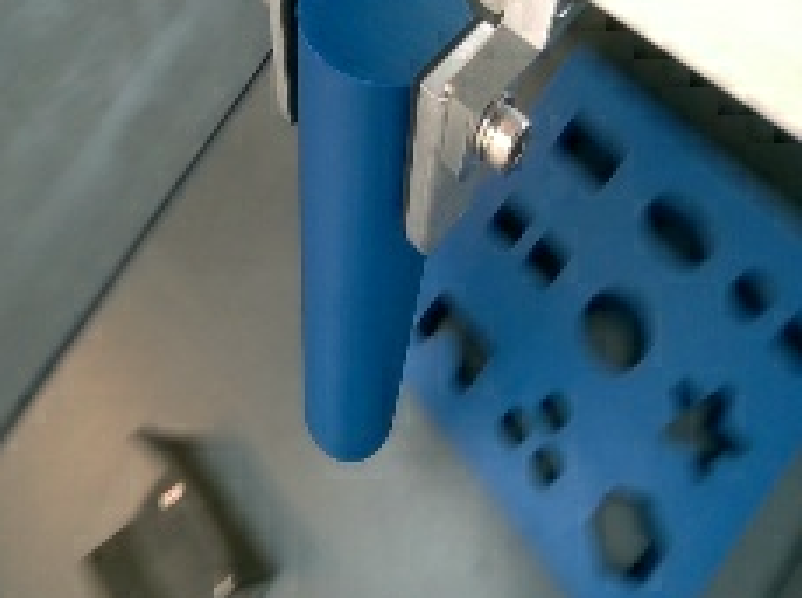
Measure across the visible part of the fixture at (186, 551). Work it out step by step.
Physical size ≈ 11.5 cm
Edges: (110, 597), (239, 520)
Size in pixels = √((239 - 110)² + (597 - 520)²) = 150 px
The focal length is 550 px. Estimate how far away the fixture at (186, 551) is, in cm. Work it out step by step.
Depth = focal length · physical size / size in pixels = 550 · 11.5 / 150 = 42.2 cm
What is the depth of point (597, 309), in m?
0.406
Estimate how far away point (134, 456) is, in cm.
49.3
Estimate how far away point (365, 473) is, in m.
0.435
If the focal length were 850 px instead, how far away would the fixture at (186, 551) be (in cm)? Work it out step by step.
Depth = focal length · physical size / size in pixels = 850 · 11.5 / 150 = 65.2 cm
